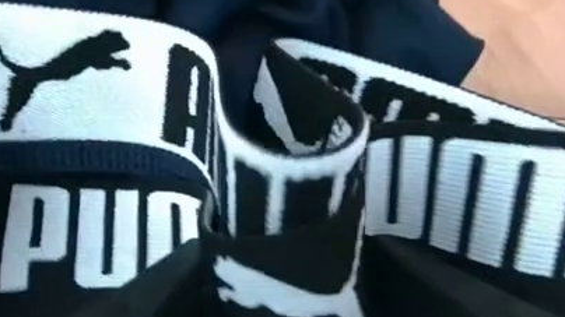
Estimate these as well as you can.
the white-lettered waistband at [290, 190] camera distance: 75 mm
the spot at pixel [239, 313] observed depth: 80 mm
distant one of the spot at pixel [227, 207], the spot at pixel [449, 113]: The spot at pixel [449, 113]
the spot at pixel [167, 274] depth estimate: 81 mm
